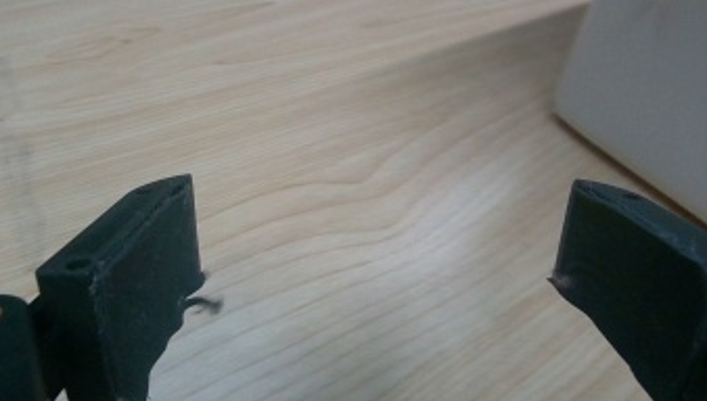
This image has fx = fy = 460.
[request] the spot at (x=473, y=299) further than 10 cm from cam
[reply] Yep
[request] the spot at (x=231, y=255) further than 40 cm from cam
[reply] Nope
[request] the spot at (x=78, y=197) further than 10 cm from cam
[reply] Yep
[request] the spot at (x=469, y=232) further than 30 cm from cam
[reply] Nope
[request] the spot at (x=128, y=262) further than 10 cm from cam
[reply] Nope
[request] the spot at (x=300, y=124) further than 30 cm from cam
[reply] Nope
